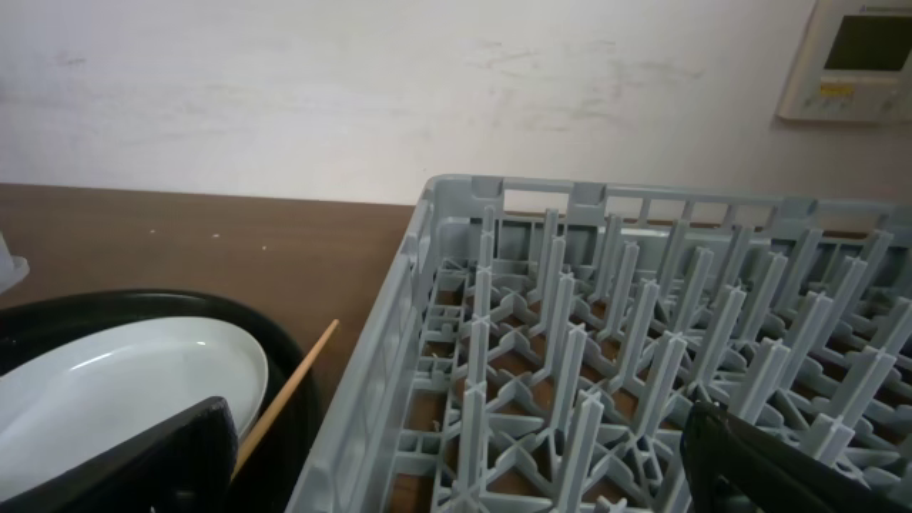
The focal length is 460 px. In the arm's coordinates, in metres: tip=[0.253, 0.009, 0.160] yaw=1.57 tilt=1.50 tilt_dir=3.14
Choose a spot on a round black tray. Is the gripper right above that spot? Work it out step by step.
Round black tray: at (43, 325)
Where the gripper would land: below the image
Error right in the image ≈ -0.331 m
Error up in the image ≈ 0.234 m
Image right, in the arm's axes = (cos(yaw), sin(yaw)) = (cos(1.57), sin(1.57)) = (0.001, 1.000)
Image up, in the arm's axes = (-sin(yaw), cos(yaw)) = (-1.000, 0.001)
Move = error right * image right + error up * image up = -0.331 * (0.001, 1.000) + 0.234 * (-1.000, 0.001) = (-0.234, -0.331) m
Target = tip + move = (0.253, 0.009) + (-0.234, -0.331) = (0.019, -0.322) m
Distance to move = sqrt((-0.234)^2 + (-0.331)^2) = 0.405 m
Lined up (within 0.02 m)? 0.405 >= 0.02, so no
